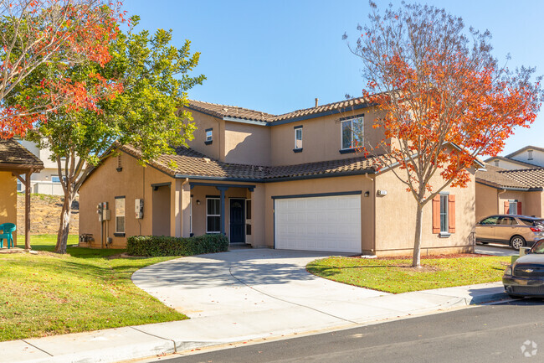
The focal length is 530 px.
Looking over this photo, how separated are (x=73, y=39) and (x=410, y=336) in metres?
9.95

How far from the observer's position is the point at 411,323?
9.46m

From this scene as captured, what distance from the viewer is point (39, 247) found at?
24250 millimetres

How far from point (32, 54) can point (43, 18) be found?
1357 mm

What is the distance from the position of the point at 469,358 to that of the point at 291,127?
18858 millimetres

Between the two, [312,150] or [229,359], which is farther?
[312,150]

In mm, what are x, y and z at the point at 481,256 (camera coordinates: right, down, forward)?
(8559, 3041, 21719)

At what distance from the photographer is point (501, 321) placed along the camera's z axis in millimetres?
9312

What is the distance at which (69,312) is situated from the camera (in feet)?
30.1

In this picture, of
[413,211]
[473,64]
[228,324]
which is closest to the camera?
[228,324]

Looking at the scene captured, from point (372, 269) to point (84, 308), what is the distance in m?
9.08

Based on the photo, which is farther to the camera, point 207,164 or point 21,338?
point 207,164

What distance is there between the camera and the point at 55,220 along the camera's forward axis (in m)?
34.2

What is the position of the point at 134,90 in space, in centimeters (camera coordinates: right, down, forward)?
(-494, -324, 1908)

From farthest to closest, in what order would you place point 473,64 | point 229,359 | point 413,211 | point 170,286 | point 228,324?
point 413,211
point 473,64
point 170,286
point 228,324
point 229,359

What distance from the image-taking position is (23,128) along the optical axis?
12898mm

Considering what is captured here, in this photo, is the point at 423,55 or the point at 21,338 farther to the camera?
the point at 423,55

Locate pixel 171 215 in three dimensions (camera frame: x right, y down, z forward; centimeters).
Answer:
(-391, 134, 2080)

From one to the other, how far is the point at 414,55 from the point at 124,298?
1094 cm

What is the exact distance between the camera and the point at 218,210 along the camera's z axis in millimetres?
24609

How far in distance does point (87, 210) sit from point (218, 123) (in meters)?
9.03

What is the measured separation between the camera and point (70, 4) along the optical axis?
11969mm

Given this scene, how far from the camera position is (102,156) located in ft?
85.0
